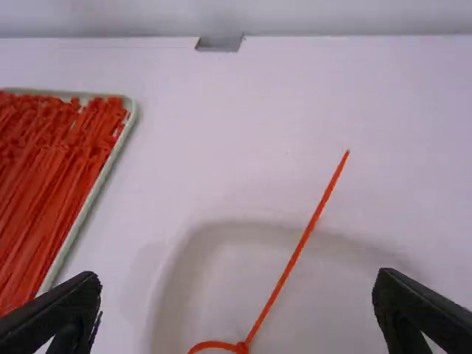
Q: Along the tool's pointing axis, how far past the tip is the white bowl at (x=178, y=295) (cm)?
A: Still 9.2 centimeters.
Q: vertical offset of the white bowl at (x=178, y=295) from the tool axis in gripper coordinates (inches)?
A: Move the gripper 4.2 inches down.
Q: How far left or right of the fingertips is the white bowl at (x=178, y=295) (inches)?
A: Something like 1.8 inches left.
